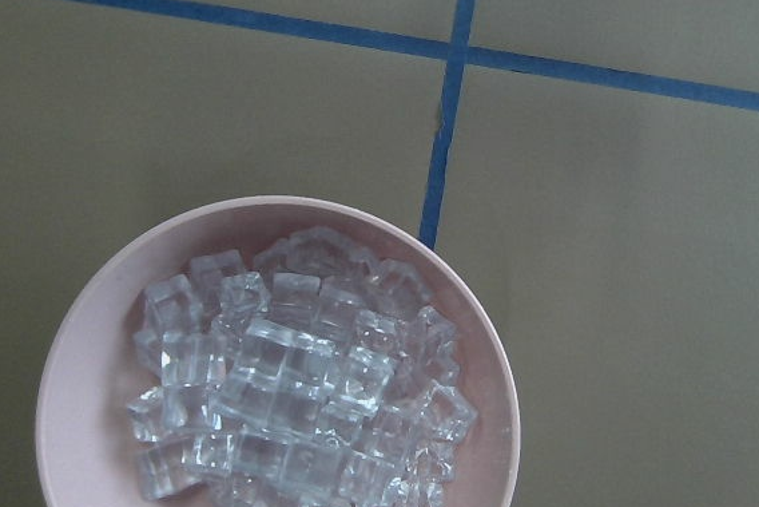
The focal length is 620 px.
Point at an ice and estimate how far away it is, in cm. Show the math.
Pixel: (146, 410)
Endpoints: (144, 393), (148, 440)
Size in pixels = sqrt((148 - 144)^2 + (440 - 393)^2) = 47 px
Real size ≈ 2.3 cm
Distance = focal length * real size / size in pixels = 620 * 2.3 / 47 = 30.3 cm
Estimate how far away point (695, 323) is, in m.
0.35
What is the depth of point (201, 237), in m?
0.28
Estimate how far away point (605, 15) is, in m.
0.35
